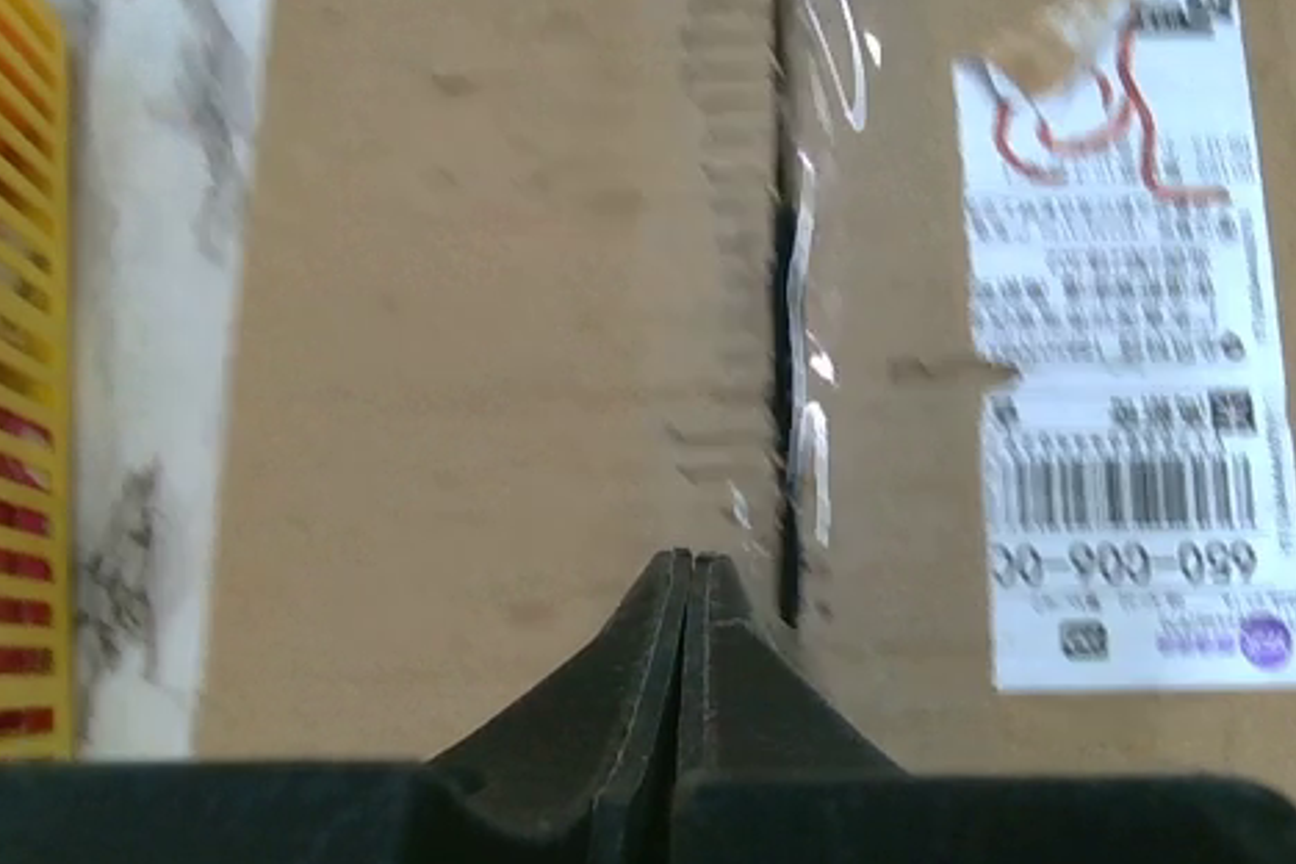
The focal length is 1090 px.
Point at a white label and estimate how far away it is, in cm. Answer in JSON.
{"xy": [1134, 319], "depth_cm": 17.6}
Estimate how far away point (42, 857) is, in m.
0.03
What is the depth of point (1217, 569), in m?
0.17
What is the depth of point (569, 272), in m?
0.18
